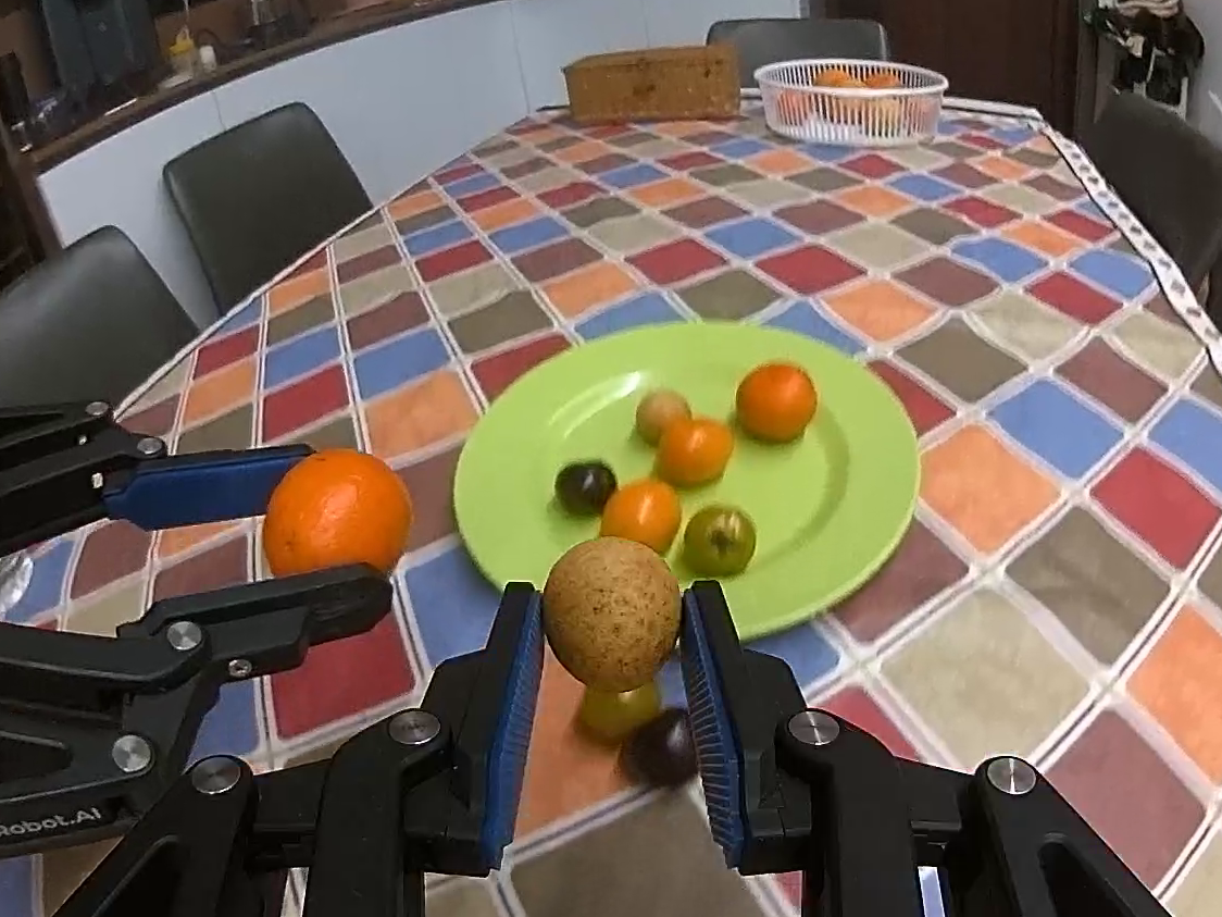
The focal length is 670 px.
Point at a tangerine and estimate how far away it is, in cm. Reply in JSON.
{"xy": [695, 448], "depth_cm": 29.8}
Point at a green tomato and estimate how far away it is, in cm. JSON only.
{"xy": [719, 536], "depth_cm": 25.5}
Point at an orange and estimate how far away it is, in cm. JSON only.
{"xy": [338, 507], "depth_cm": 13.6}
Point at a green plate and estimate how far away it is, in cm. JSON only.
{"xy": [827, 503], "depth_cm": 28.5}
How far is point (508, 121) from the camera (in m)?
1.89
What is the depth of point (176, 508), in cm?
14.1
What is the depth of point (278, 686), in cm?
25.2
